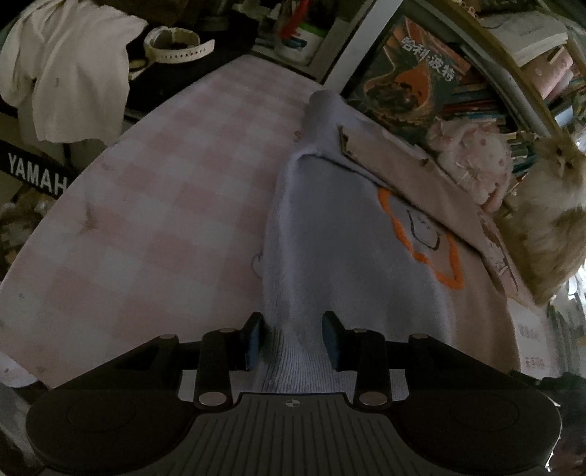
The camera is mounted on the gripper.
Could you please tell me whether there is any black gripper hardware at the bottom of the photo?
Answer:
Yes, there is.
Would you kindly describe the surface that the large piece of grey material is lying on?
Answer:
It is lying on a smooth, pale, pinkish-white tabletop.
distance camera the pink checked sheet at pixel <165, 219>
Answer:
approximately 17.5 cm
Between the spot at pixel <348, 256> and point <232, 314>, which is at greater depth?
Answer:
the spot at pixel <348, 256>
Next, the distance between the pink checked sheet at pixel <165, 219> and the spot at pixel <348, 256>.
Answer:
approximately 13.7 cm
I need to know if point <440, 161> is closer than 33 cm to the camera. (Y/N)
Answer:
N
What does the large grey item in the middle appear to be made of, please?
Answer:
Soft fabric
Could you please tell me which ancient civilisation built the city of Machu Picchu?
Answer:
The Inca
